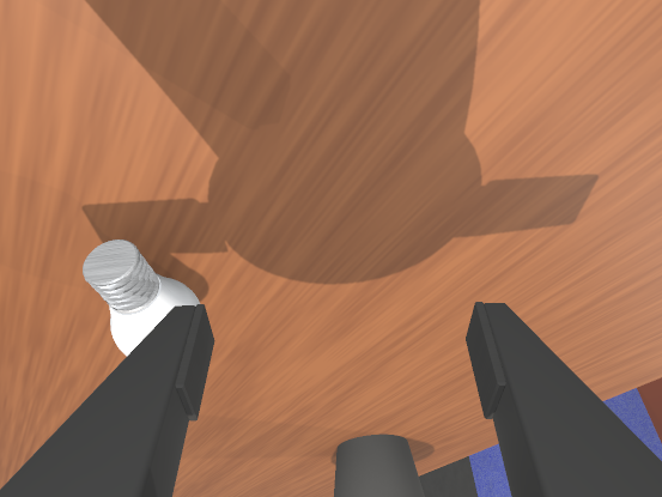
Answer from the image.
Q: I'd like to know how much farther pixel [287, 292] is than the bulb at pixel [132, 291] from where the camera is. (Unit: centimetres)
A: 4.6 centimetres more distance.
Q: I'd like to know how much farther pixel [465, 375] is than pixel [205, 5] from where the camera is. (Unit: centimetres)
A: 16.7 centimetres more distance.
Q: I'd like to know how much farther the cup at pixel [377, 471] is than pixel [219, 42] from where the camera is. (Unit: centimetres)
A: 21.5 centimetres more distance.
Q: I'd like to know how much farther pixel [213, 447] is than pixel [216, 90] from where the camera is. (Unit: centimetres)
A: 22.1 centimetres more distance.
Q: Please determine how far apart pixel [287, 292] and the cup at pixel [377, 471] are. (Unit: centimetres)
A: Somewhere around 19.2 centimetres.
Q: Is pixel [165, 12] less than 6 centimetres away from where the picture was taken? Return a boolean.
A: False
